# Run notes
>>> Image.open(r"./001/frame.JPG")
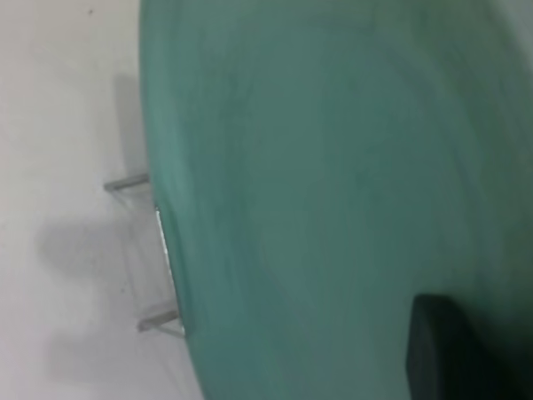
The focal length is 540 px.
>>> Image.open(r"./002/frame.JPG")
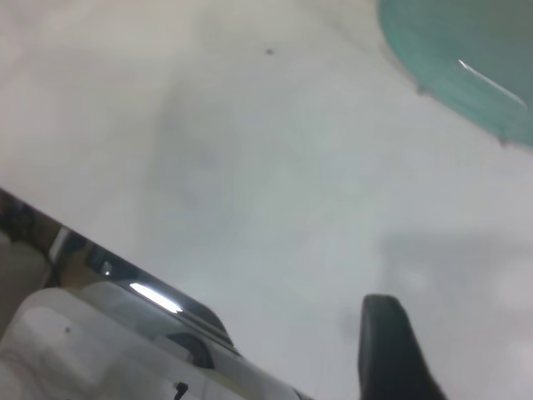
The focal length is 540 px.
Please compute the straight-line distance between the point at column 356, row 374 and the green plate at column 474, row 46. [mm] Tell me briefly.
They're about 302mm apart.
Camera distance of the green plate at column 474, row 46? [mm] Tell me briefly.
Looks like 470mm.
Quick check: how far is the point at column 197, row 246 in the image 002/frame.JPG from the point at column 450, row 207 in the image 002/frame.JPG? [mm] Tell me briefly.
Roughly 232mm.
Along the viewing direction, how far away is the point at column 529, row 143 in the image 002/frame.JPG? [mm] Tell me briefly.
470mm or so.
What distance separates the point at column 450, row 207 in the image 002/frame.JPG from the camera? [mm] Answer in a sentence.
The camera is 477mm from the point at column 450, row 207 in the image 002/frame.JPG.
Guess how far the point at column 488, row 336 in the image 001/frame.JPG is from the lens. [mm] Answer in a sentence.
The point at column 488, row 336 in the image 001/frame.JPG sits about 114mm away.
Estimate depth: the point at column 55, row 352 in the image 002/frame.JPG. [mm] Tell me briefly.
It's 837mm away.
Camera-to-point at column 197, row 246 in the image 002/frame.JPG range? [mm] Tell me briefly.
513mm or so.
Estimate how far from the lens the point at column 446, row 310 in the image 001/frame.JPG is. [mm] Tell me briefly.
Roughly 115mm from the viewpoint.
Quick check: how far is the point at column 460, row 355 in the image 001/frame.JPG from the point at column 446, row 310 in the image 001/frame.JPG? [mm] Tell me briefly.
It's about 18mm.
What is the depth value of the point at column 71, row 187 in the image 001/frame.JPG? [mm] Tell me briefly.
315mm or so.
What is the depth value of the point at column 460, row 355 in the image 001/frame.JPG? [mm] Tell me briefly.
98mm.
